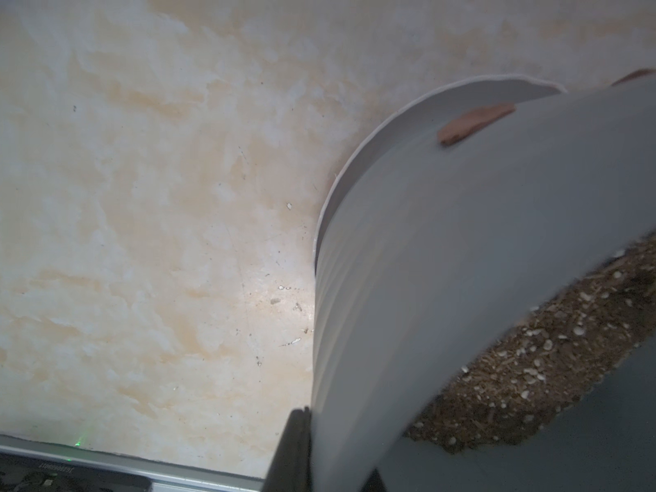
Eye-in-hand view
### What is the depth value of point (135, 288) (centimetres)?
21.5

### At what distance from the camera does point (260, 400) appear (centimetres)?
26.6

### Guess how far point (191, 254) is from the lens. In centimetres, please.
20.8

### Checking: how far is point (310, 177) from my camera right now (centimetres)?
19.3

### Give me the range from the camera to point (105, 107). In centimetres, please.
17.0

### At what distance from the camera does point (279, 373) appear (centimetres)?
25.4

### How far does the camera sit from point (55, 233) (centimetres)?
19.6

